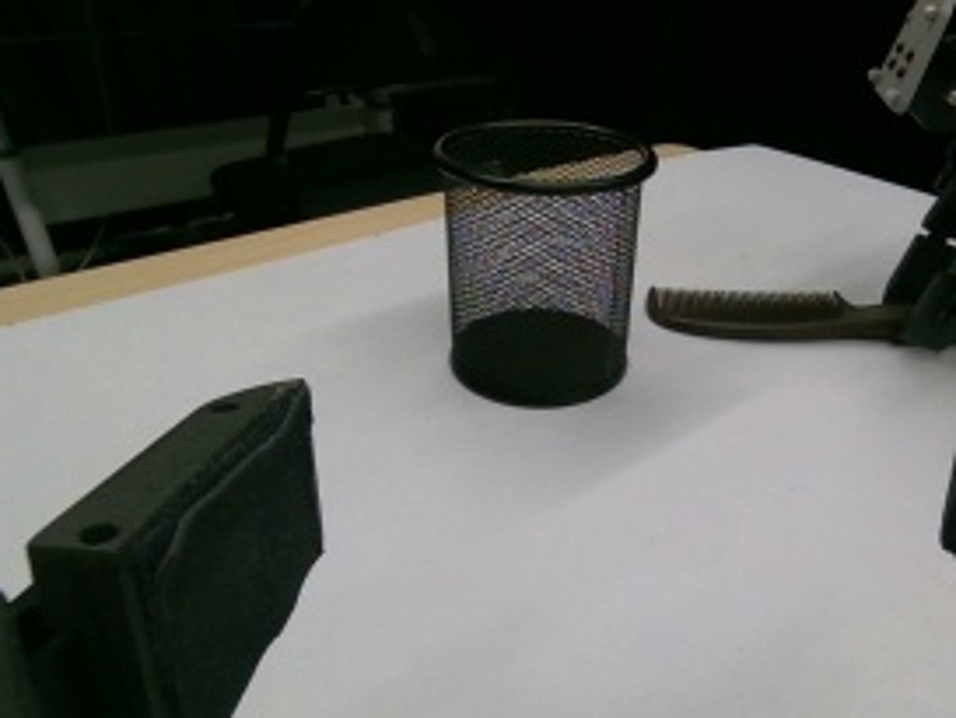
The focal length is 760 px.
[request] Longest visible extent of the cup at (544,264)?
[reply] Approximately 13 cm.
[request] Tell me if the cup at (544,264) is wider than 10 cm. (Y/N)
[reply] N.
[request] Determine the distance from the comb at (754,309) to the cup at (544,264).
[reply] Approximately 14 cm.
